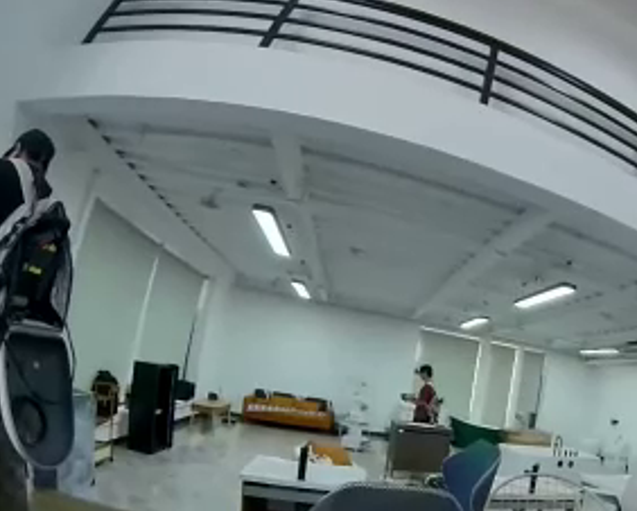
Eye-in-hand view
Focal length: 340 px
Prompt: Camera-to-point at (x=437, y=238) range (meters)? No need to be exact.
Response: 3.5

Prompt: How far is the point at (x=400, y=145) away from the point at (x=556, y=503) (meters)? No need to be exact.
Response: 2.3

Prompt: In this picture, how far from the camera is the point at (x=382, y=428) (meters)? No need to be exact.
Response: 5.7

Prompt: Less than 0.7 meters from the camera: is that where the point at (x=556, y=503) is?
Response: No.

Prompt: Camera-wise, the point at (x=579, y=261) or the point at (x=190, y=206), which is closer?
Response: point at (x=579, y=261)

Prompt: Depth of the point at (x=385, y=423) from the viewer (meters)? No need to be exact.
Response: 5.7

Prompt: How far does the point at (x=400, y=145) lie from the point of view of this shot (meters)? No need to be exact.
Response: 2.0

